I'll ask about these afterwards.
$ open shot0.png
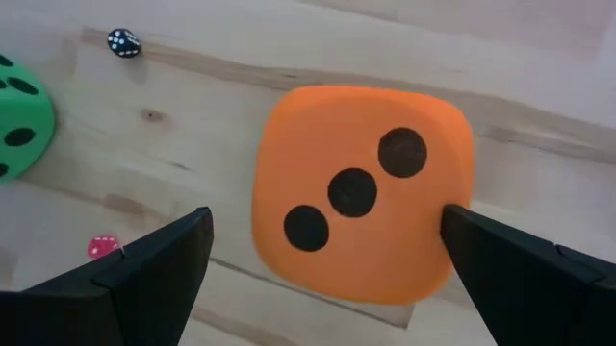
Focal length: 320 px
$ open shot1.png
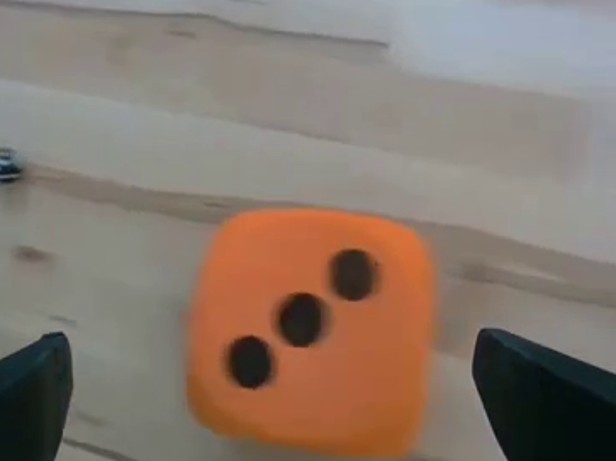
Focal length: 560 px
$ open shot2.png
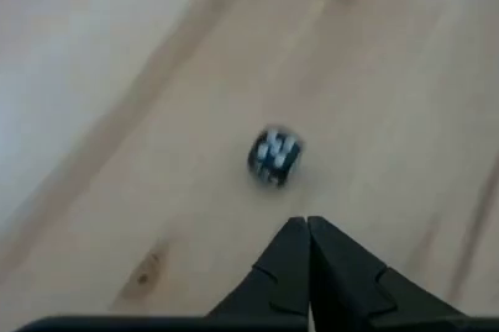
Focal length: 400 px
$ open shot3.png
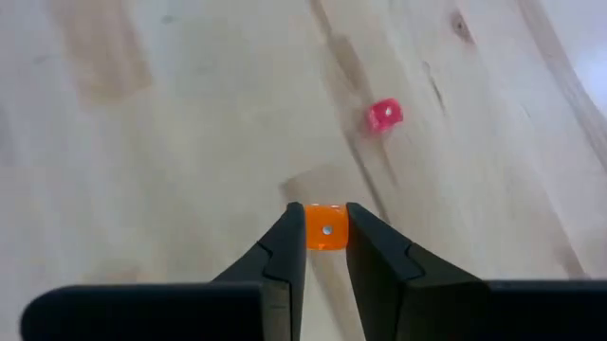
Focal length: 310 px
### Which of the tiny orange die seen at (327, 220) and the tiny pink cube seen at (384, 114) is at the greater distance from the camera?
the tiny pink cube

